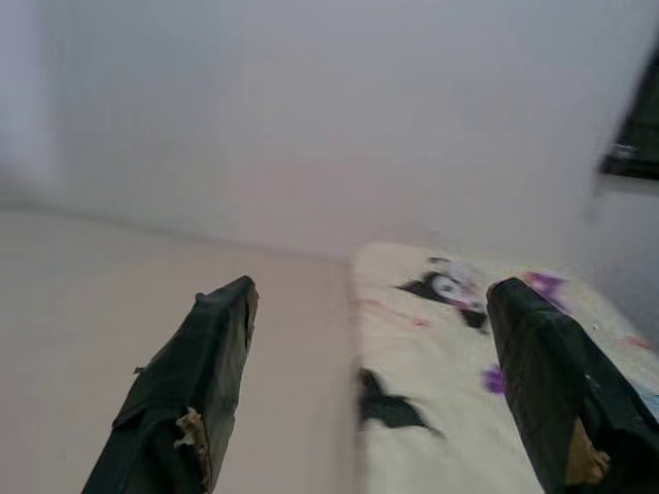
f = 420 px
Q: Estimate depth: the surface at (435, 351). Report lengths in centimeters. Leave out the unit.
A: 69.3
Q: Estimate depth: the surface at (488, 34). Report lengths in centimeters. Leave out the unit.
A: 85.7
Q: Estimate the camera's range to the surface at (53, 116). Report lengths in centimeters. Leave out the unit.
A: 100.0
Q: Taking depth into account, what's the distance between the surface at (53, 116) and the surface at (607, 248) (centimeters)? Leave out the unit.
A: 136.1
Q: Does the surface at (413, 375) or the surface at (618, 328) sit farther from the camera?
A: surface at (618, 328)
Q: Compute the depth of the surface at (409, 270) in camera coordinates. Report lengths in centimeters. Leave out the unit.
A: 91.7
Q: please estimate depth for the surface at (607, 248)
Report lengths in centimeters. Leave out the unit.
A: 98.9
